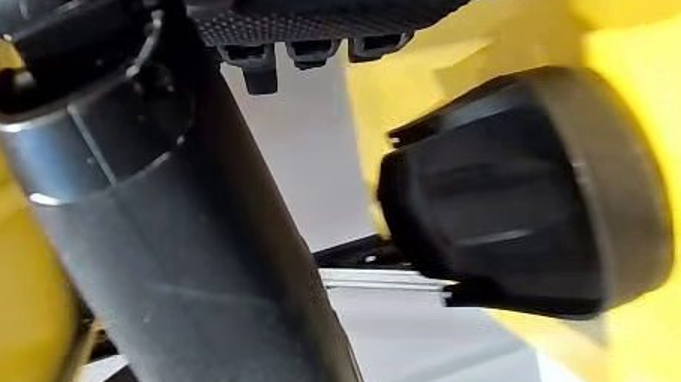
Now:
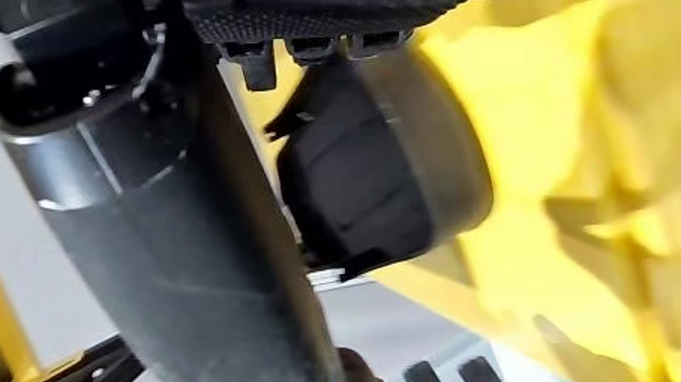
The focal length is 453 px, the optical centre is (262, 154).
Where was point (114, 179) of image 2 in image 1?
moved
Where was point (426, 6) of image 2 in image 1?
on the gripper
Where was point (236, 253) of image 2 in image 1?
on the gripper
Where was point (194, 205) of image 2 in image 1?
on the gripper
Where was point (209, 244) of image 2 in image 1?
on the gripper
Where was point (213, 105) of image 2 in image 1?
on the gripper
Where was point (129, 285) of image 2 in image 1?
on the gripper
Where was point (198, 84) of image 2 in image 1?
on the gripper
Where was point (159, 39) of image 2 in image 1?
on the gripper
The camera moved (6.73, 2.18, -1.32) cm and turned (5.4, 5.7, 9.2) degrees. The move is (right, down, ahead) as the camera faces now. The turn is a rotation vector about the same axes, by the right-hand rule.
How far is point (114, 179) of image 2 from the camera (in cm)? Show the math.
Same point in image 1: it moved, so can't triangulate
Depth by eye ≈ 5.9 cm
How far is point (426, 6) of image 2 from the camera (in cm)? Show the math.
Same point in image 1: it moves with the camera, so can't triangulate
Depth by eye ≈ 6.7 cm
